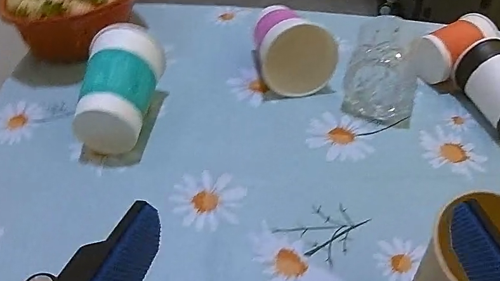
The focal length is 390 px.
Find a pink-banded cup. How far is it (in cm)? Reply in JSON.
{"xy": [297, 59], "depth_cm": 36.3}
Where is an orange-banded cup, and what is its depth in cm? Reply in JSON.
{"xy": [452, 49], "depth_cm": 39.9}
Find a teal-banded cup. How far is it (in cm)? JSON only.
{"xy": [119, 87], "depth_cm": 27.3}
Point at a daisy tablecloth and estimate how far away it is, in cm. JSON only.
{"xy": [243, 214], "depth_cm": 26.5}
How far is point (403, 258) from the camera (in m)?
0.250
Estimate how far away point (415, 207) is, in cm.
28.7
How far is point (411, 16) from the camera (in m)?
1.410
